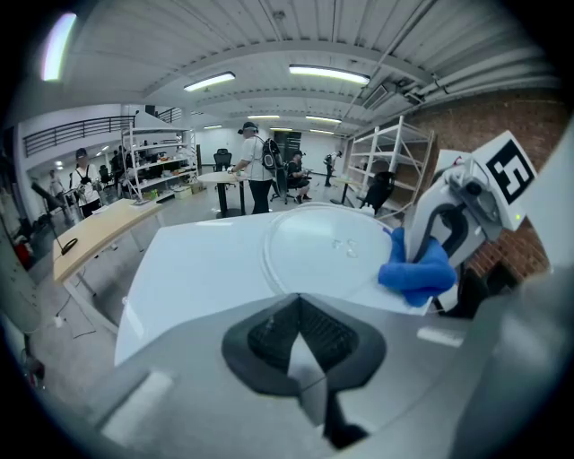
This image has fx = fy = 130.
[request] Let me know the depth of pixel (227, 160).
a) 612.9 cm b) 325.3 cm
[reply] b
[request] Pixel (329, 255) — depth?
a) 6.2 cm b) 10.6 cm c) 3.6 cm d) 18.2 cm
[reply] d
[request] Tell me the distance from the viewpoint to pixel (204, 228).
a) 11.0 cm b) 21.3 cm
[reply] b
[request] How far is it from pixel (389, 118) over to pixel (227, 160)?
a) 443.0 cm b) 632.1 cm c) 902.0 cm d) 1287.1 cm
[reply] a
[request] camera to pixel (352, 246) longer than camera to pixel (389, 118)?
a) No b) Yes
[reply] a
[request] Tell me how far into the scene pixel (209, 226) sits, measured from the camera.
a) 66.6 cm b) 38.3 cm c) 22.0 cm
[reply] c
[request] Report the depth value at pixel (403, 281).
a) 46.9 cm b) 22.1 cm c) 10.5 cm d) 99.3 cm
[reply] c
